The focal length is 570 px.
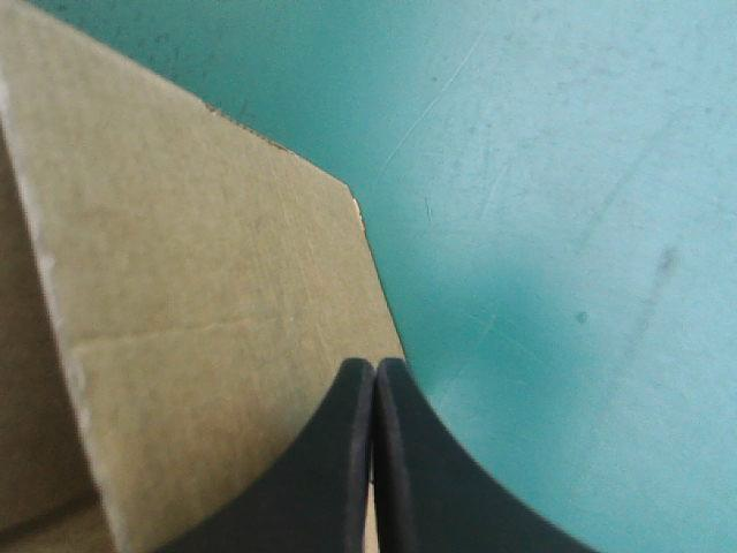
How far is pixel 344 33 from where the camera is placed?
252mm

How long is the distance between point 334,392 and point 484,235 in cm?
15.0

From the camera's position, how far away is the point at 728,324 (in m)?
0.215

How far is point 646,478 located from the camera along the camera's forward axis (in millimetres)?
221

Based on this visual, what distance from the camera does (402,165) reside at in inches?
9.68

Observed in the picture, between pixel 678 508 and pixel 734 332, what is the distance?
70 mm

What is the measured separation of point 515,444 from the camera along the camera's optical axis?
233mm

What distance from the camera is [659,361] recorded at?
0.724ft

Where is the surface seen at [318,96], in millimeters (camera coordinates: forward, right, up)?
(255, -22, 69)

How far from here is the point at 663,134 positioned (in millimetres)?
220

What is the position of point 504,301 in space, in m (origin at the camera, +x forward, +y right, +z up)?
(0.235, 0.057, -0.021)

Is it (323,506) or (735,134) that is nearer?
(323,506)

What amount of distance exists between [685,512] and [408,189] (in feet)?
0.541

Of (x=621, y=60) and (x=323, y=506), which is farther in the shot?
(x=621, y=60)

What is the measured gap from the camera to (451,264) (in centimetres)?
24.0

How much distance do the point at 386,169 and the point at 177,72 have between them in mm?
113

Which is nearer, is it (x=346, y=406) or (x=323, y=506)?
(x=323, y=506)
